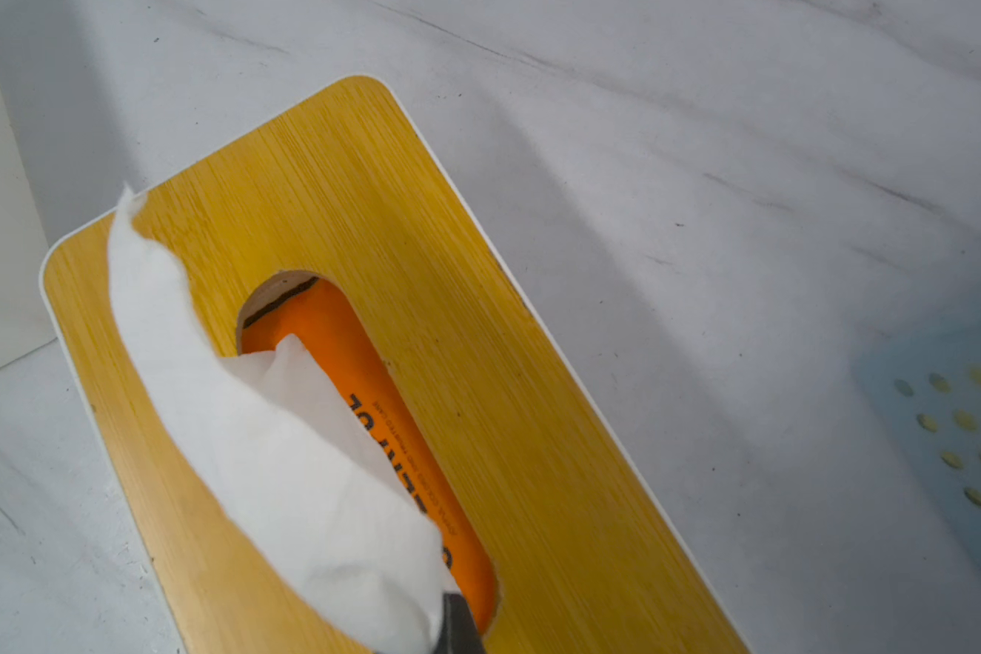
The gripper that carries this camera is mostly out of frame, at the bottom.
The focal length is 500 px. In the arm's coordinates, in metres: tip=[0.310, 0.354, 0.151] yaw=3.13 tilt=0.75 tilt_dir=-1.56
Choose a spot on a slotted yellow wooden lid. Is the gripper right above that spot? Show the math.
Slotted yellow wooden lid: pixel (544, 432)
Going straight down, the gripper lands at: (437, 550)
Error right in the picture ~ 0.031 m
Error up in the picture ~ 0.038 m
Picture right, in the arm's axes = (cos(yaw), sin(yaw)) = (cos(3.13), sin(3.13)) = (-1.000, 0.012)
Picture up, in the arm's axes = (-sin(yaw), cos(yaw)) = (-0.012, -1.000)
Move = error right * picture right + error up * picture up = 0.031 * (-1.000, 0.012) + 0.038 * (-0.012, -1.000) = (-0.031, -0.038) m
Goal = tip + move = (0.310, 0.354) + (-0.031, -0.038) = (0.279, 0.316) m
Distance to move = sqrt((-0.031)**2 + (-0.038)**2) = 0.049 m
Lined up (within 0.02 m)? 0.049 >= 0.02, so no
